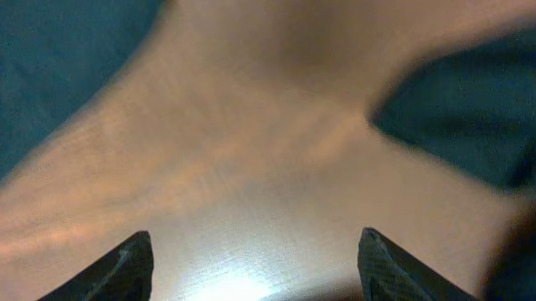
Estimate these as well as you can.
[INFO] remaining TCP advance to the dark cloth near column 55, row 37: 8.1 inches
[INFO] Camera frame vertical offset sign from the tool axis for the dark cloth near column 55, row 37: up
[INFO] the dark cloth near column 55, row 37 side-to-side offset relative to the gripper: left by 6.7 inches
